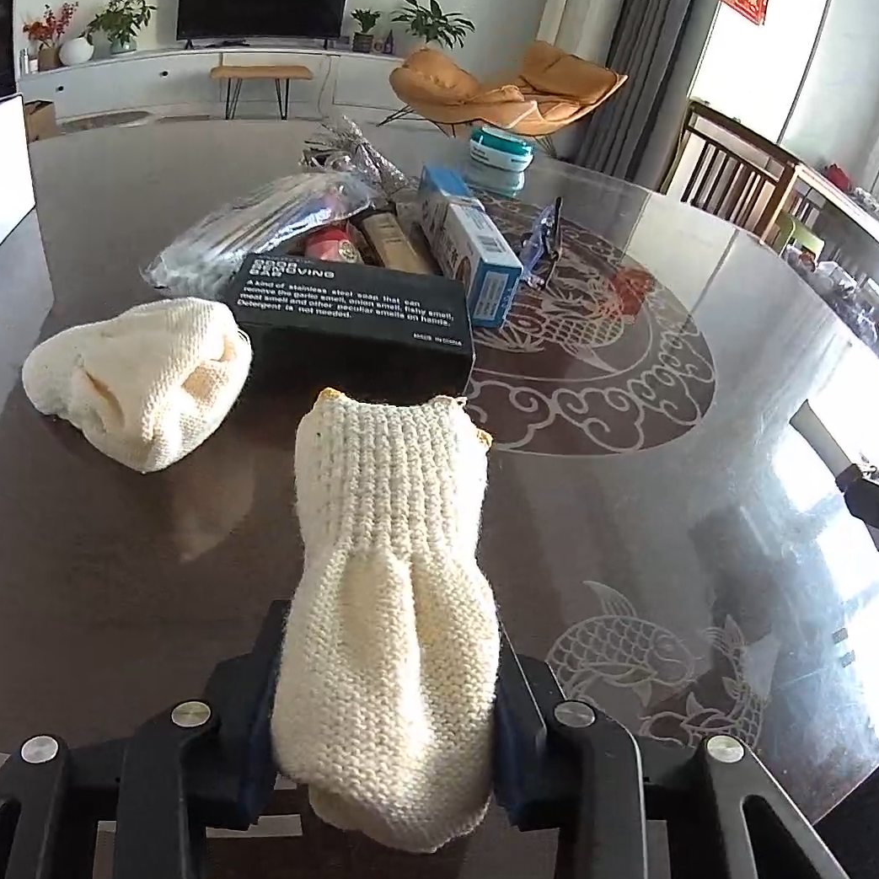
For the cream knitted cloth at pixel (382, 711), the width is 3.8 cm.
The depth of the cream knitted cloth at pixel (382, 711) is 7.8 cm.
